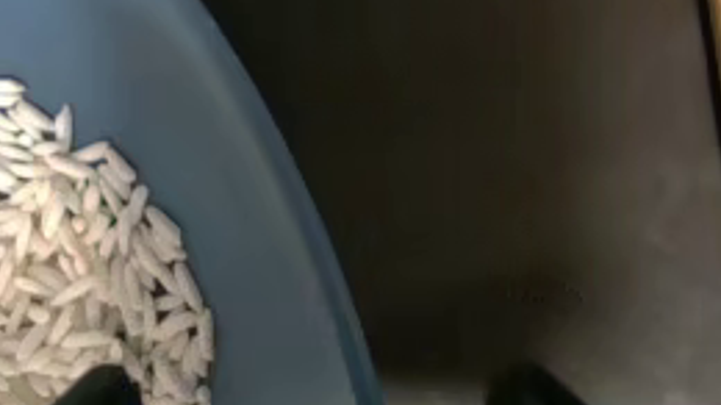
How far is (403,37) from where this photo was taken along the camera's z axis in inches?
4.68

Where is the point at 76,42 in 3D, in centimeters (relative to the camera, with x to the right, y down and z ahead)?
(-3.6, -2.0, 11.0)

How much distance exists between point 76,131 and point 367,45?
40mm

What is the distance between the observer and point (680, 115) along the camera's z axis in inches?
4.69

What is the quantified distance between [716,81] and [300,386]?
66 mm

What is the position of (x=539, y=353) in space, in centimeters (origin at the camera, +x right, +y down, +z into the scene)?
(2.3, 1.9, 12.3)

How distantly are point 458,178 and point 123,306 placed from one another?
47mm

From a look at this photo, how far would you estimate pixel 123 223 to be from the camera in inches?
4.64

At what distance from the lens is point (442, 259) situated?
12.2 centimetres

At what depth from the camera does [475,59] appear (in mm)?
119

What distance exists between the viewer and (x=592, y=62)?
0.12 meters

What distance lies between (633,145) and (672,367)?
0.096ft

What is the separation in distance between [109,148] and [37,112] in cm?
1.1

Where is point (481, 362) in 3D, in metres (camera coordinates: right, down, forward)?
(0.016, 0.021, 0.123)

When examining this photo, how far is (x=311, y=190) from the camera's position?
121 mm

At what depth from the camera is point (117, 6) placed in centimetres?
10.3

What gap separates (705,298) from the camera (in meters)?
0.12

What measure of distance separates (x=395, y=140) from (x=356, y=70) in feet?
0.04
